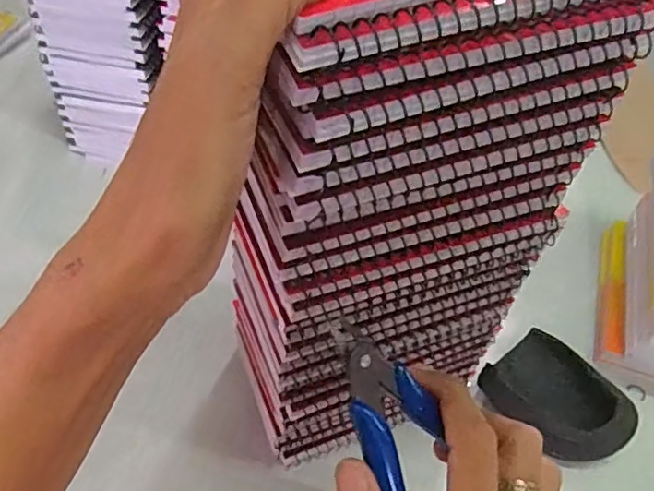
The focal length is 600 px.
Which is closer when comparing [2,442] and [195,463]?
[2,442]

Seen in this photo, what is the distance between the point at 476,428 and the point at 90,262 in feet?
0.515

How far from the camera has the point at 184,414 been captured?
38.8 cm

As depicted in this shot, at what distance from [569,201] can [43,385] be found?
0.463 metres

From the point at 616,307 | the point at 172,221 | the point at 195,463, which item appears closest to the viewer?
the point at 172,221

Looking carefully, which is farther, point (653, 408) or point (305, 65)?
point (653, 408)

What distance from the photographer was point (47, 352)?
0.172 m

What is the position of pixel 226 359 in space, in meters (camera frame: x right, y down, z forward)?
(-0.069, 0.078, 0.410)

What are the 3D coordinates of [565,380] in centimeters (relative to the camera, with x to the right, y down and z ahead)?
(15.0, 8.5, 37.7)

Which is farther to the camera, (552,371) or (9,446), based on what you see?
(552,371)

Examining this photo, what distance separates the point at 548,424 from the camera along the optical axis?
368 millimetres

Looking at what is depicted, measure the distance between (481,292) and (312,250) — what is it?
0.359 feet

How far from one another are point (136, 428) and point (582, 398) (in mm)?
279

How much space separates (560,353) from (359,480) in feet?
0.694

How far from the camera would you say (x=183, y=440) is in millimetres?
377

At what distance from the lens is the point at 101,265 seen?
0.547ft

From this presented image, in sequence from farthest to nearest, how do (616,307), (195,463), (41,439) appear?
(616,307), (195,463), (41,439)

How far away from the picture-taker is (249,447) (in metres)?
0.372

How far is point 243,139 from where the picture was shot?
163 millimetres

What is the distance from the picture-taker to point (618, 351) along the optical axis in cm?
40.0

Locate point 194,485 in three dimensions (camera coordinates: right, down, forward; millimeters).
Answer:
(-79, 144, 358)

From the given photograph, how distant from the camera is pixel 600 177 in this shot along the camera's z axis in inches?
21.07

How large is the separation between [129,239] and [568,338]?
360mm
